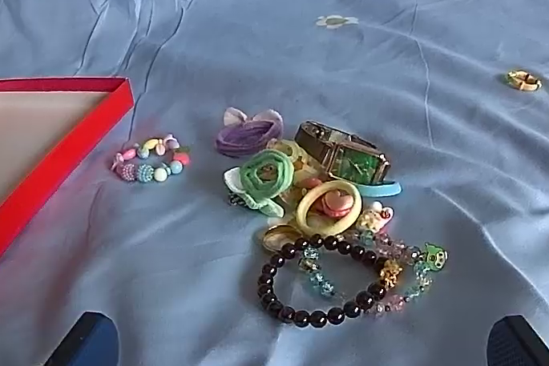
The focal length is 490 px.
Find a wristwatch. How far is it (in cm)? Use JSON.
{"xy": [349, 157], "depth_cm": 28.9}
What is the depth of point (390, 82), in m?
0.391
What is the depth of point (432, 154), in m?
0.308
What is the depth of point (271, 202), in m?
0.287
